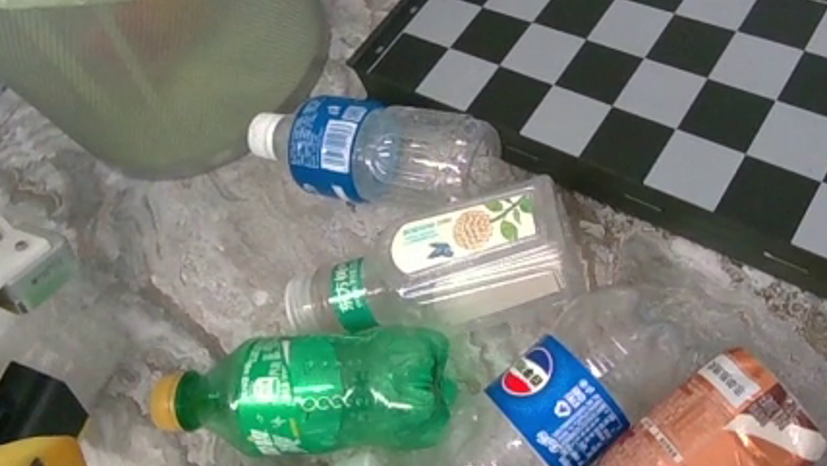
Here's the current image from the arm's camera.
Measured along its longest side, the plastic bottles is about 16.2 cm.
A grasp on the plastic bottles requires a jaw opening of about 5.9 cm.
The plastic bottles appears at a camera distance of 36.5 cm.
